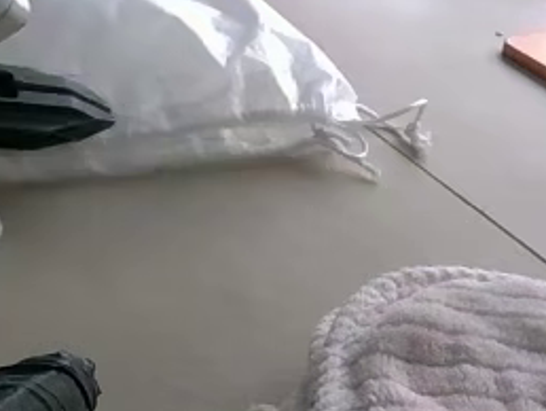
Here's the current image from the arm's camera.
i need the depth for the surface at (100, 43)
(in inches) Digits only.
15.6
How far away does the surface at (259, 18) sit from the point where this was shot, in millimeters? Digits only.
437
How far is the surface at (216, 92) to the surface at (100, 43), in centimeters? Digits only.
5.8
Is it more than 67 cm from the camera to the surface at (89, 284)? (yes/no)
no
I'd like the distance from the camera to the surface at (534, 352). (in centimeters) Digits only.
24.5
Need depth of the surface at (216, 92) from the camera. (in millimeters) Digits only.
391
